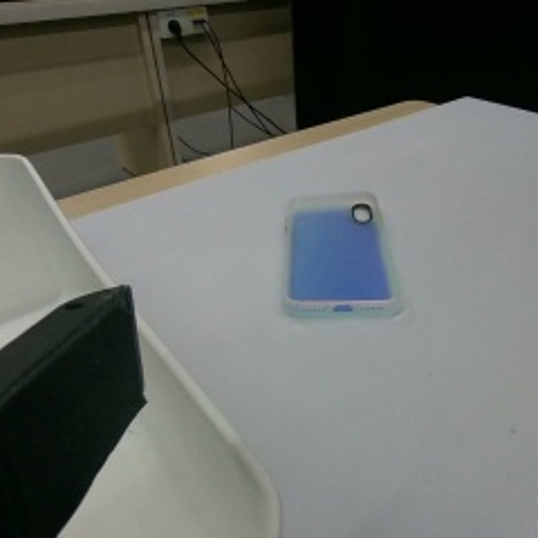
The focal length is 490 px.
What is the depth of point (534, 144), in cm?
55.3
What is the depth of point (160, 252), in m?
0.366
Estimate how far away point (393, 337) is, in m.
0.288
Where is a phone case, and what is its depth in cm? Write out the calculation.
Position in the image: (341, 274)
Edges: (288, 257), (389, 253)
Span in pixels = √((389 − 288)² + (257 − 253)²) = 101 px
Actual span ≈ 7.4 cm
Depth = focal length × actual span ÷ span in pixels = 490 × 7.4 ÷ 101 = 35.9 cm
